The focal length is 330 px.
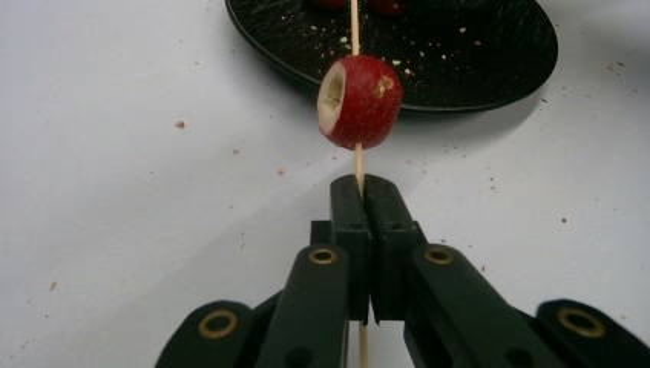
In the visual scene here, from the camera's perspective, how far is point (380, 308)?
0.076 m

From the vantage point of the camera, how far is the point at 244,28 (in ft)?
0.573

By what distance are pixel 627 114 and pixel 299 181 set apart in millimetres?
212

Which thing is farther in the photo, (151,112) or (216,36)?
(216,36)

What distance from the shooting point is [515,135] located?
0.606 feet

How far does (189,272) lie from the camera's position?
0.125 meters

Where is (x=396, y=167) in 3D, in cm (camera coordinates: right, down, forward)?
(3.5, -0.8, 16.3)

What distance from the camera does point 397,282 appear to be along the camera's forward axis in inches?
2.96

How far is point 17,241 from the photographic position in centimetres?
12.4

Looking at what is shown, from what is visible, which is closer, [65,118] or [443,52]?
[65,118]

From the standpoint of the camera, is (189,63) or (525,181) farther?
(189,63)

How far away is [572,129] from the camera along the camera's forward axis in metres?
0.193

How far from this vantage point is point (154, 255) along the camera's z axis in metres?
0.127

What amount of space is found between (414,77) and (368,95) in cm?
11.2

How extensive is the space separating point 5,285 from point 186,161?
0.076 m

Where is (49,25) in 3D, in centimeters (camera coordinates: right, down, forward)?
(-16.3, -9.4, 19.5)

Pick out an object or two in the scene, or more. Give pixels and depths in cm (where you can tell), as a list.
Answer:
- plate [474,62]: 20.0 cm
- skewer [359,161]
- skewered fruit [361,100]: 8.6 cm

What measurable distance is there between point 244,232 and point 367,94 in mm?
79
